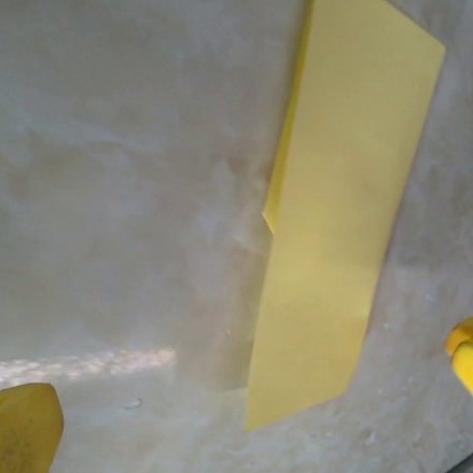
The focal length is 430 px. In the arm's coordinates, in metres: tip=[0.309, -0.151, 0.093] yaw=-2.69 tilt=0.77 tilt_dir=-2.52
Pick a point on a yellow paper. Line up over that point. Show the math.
Yellow paper: at (372, 65)
Spot straight below the gripper: (115, 297)
Offset right in the picture ≈ 0.136 m
Offset up in the picture ≈ 0.083 m
Picture right, in the arm's axes = (cos(yaw), sin(yaw)) = (cos(-2.69), sin(-2.69)) = (-0.900, -0.436)
Picture up, in the arm's axes = (-sin(yaw), cos(yaw)) = (0.436, -0.900)
Move = offset right × picture right + offset up × picture up = 0.136 × (-0.900, -0.436) + 0.083 × (0.436, -0.900) = (-0.086, -0.134) m
Target = tip + move = (0.309, -0.151) + (-0.086, -0.134) = (0.223, -0.285) m
Distance to move = √((-0.086)² + (-0.134)²) = 0.159 m
Lined up already (within 0.02 m)? 0.159 ≥ 0.02, so no
